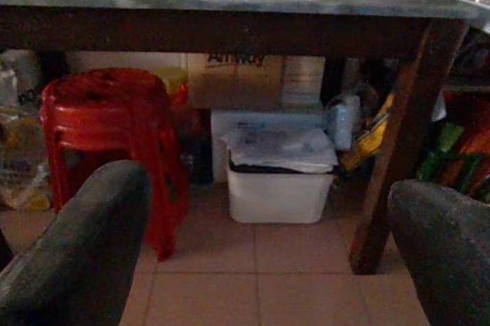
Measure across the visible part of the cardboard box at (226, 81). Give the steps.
True span ~ 29.4 cm
Endpoints: (188, 81), (281, 81)
Span in pixels = 281 - 188 = 93 px
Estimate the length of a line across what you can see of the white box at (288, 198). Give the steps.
True span ~ 29.5 cm
Endpoints: (229, 194), (325, 201)
Span in pixels = sqrt((325 - 229)**2 + (201 - 194)**2) = 96 px
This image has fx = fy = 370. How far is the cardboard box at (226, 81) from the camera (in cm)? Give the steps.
Depth = focal length * true span / span in pixels = 370 * 29.4 / 93 = 117.0 cm
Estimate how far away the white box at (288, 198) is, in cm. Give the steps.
Depth = focal length * true span / span in pixels = 370 * 29.5 / 96 = 113.7 cm
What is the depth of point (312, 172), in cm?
105.1
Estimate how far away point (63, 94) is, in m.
0.869
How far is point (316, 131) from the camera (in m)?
1.136
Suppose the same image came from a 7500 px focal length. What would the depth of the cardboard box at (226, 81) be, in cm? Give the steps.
Depth = focal length * true span / span in pixels = 7500 * 29.4 / 93 = 2371.0 cm
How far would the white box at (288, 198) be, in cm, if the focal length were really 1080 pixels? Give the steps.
Depth = focal length * true span / span in pixels = 1080 * 29.5 / 96 = 331.9 cm
